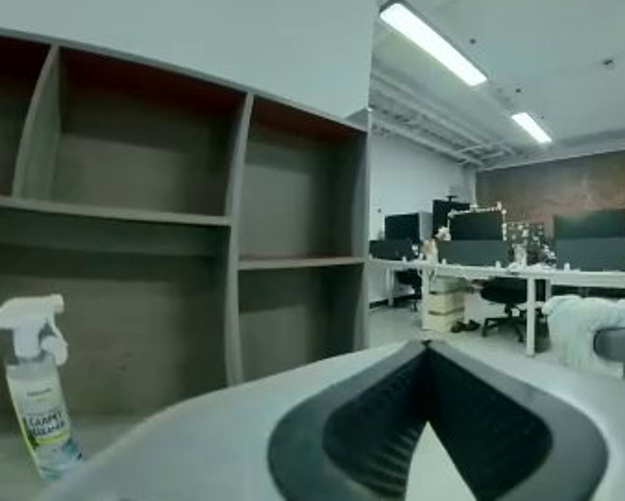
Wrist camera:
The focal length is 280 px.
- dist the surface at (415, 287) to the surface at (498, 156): 2866 millimetres.
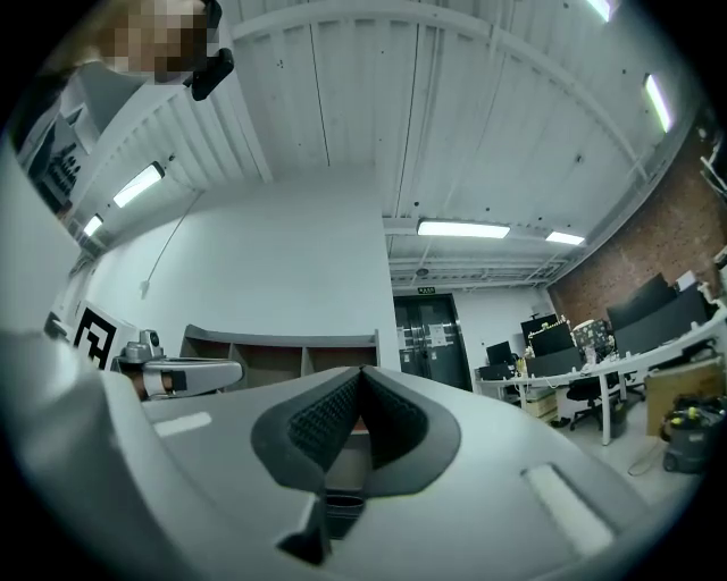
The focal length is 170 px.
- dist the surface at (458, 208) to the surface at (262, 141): 2197 millimetres.
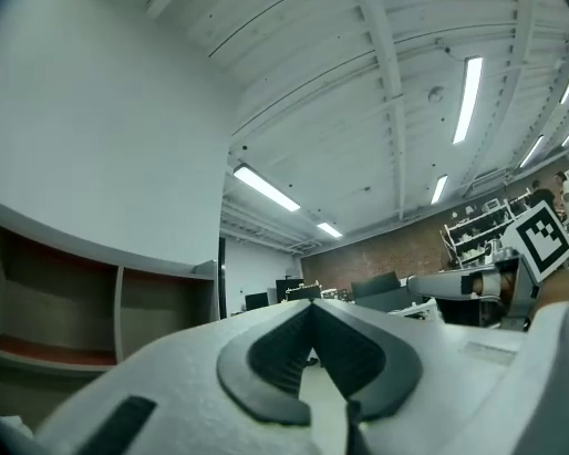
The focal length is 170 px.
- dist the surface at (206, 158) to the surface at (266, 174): 1694 millimetres.
